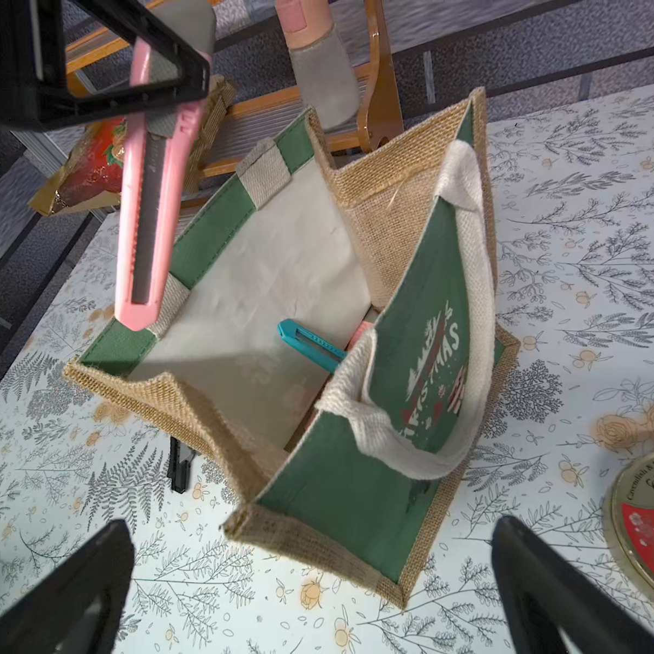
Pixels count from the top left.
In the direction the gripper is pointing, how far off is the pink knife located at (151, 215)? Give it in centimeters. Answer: The pink knife located at (151, 215): 13.7 cm.
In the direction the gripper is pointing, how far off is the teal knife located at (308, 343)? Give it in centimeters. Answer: The teal knife located at (308, 343): 23.5 cm.
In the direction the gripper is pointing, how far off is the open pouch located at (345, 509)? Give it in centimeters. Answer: The open pouch located at (345, 509): 6.9 cm.
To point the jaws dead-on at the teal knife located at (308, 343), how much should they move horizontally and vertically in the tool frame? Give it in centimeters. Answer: In the gripper's frame, pointing the fingers straight at the teal knife located at (308, 343) calls for a shift of 0.2 cm to the left and 7.3 cm down.
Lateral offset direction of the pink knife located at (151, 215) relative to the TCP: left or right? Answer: From what I can see, left.
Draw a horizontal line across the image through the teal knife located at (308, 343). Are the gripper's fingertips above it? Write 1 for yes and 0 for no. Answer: 0.
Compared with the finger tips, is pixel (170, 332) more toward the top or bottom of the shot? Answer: Pixel (170, 332) is nearer the top of the shot than the finger tips.
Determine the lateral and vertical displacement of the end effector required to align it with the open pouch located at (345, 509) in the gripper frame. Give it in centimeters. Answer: The gripper should go 1.8 cm to the right and 7.5 cm down.
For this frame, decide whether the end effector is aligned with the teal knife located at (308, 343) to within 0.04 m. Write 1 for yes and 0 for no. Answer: 0
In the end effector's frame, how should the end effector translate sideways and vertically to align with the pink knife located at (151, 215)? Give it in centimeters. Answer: The in-plane displacement from the gripper axis to the pink knife located at (151, 215) amounts to 8.5 cm to the left and 5.2 cm up.
